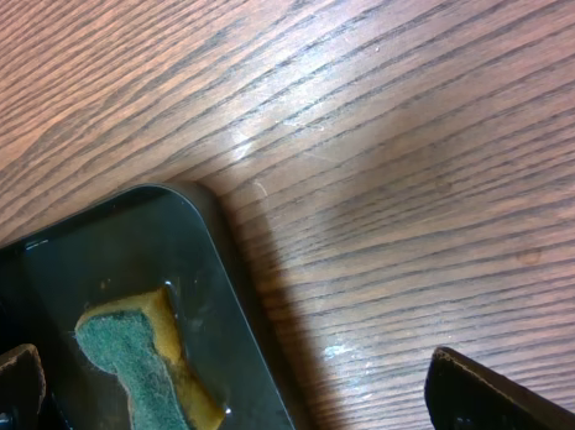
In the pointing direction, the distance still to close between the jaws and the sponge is 0.097 m.
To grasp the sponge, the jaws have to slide left.
